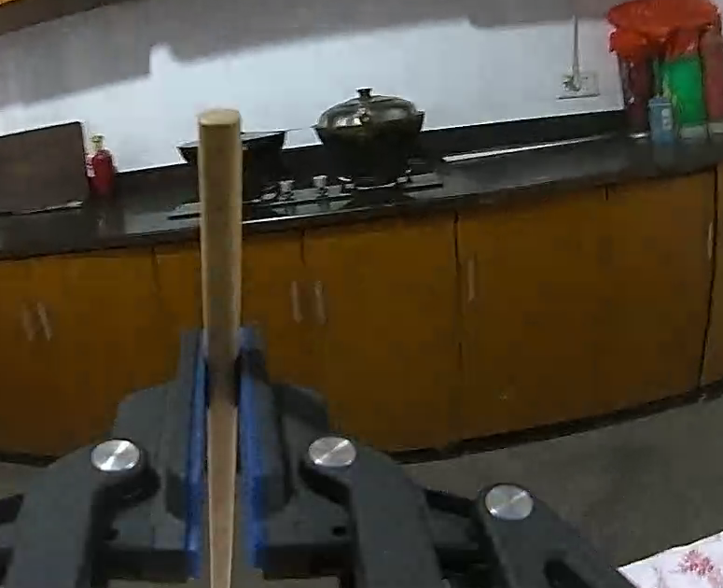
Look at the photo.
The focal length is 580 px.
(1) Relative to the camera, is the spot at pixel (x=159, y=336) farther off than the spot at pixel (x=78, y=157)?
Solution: nope
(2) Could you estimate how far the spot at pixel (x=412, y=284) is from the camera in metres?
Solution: 1.4 m
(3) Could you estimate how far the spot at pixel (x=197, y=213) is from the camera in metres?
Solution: 1.5 m
